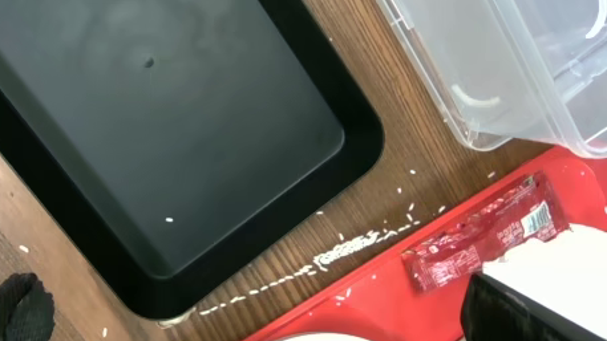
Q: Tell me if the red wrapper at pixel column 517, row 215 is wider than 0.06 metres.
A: no
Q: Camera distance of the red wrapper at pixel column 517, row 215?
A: 0.318 metres
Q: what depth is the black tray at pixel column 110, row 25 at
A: 0.275 metres
